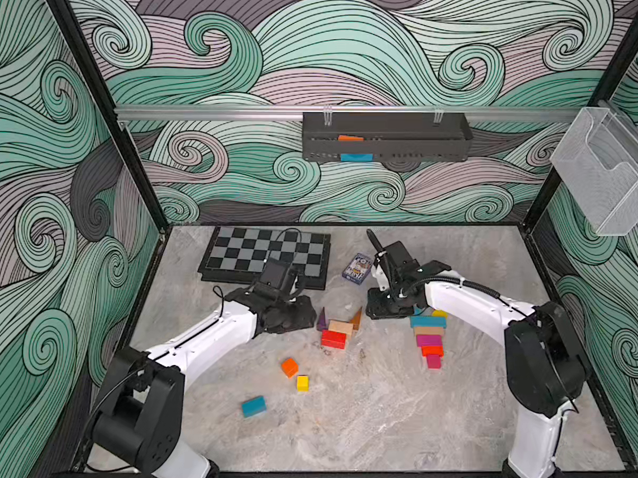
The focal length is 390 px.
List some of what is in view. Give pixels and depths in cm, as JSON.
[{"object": "teal small block", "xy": [258, 405], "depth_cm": 85.7}, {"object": "magenta long block", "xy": [422, 339], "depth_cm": 97.9}, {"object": "orange cube block", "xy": [290, 368], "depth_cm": 90.1}]
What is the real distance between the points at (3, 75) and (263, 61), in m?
0.490
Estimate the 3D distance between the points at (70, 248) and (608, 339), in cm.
126.4
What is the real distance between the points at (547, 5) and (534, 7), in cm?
2.4
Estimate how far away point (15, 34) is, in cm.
69.7
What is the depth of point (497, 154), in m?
1.085
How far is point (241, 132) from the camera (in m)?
1.034
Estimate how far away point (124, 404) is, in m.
0.476
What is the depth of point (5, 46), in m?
0.674
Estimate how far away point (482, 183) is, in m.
1.171
